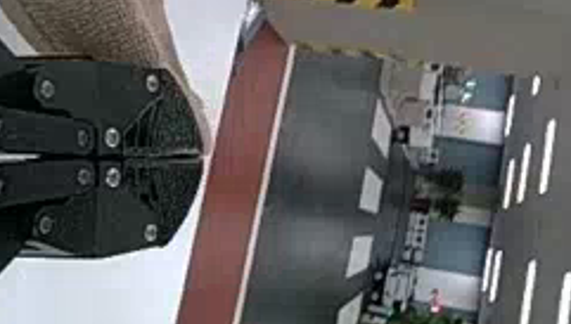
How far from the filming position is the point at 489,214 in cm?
1380.2

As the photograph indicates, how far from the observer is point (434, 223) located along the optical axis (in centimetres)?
1417.1

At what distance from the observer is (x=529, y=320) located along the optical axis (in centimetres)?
729.7

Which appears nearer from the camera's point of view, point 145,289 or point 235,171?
point 145,289

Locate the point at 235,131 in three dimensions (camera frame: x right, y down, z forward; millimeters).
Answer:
(-238, -156, 2666)

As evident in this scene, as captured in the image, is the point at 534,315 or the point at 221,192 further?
the point at 534,315

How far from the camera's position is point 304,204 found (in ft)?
13.589

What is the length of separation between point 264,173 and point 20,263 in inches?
110.17

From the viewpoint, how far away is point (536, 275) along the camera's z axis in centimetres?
736.4

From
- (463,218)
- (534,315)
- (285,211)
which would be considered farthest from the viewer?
(463,218)

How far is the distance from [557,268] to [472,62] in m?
4.800

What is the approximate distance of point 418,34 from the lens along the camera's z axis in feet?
8.054

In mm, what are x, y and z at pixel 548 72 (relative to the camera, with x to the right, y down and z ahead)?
(1395, -482, 2542)

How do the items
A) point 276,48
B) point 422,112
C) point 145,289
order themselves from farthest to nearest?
1. point 422,112
2. point 276,48
3. point 145,289

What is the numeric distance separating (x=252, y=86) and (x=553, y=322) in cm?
539.4

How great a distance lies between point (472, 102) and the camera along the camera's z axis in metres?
13.973

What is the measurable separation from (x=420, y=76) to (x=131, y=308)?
716.1 centimetres

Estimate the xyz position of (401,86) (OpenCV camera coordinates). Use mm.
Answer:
(1629, -1066, 7055)

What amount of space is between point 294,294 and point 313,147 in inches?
48.83

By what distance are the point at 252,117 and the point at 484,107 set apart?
12.500m

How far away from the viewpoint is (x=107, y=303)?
1.519 ft

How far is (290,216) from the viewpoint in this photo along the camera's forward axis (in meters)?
3.823
